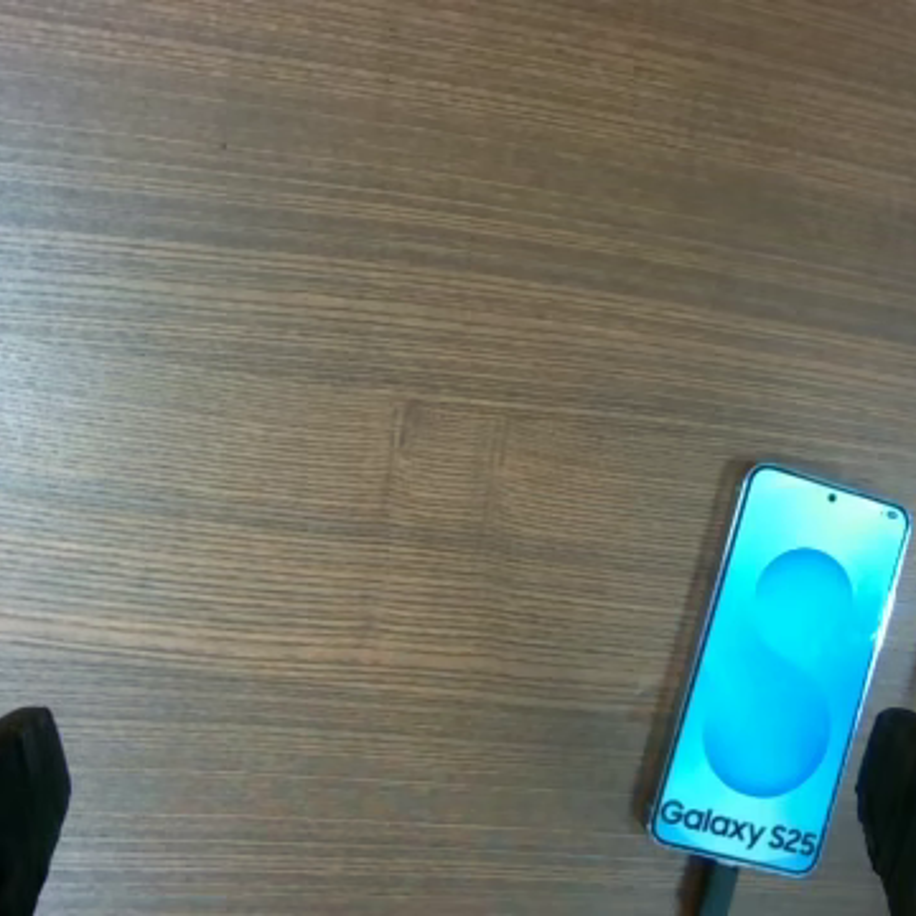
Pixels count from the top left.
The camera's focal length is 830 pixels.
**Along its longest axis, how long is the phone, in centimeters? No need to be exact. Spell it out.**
Fifteen centimetres

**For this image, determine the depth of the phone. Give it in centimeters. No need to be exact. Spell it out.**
Thirty-one centimetres

